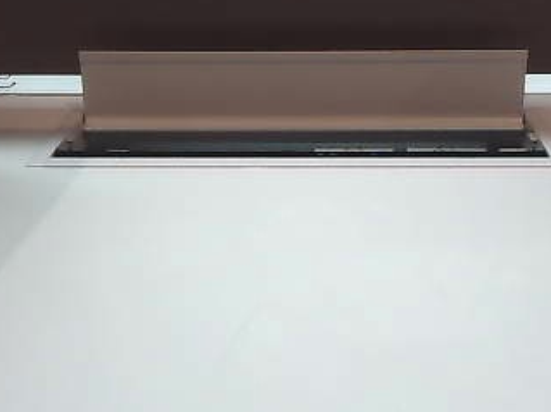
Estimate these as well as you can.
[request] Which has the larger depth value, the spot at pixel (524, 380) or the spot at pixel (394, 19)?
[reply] The spot at pixel (394, 19)
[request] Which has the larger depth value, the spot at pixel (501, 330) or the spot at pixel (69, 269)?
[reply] The spot at pixel (69, 269)
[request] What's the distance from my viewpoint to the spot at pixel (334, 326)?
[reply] ~39.7 centimeters
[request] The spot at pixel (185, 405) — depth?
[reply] ~34.8 centimeters
